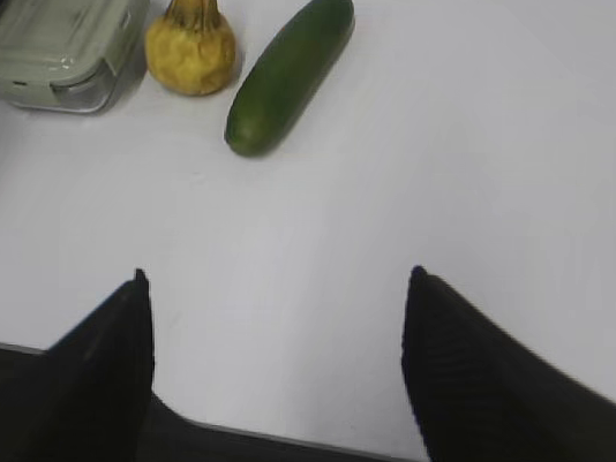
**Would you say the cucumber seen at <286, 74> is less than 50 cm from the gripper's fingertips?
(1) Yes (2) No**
1

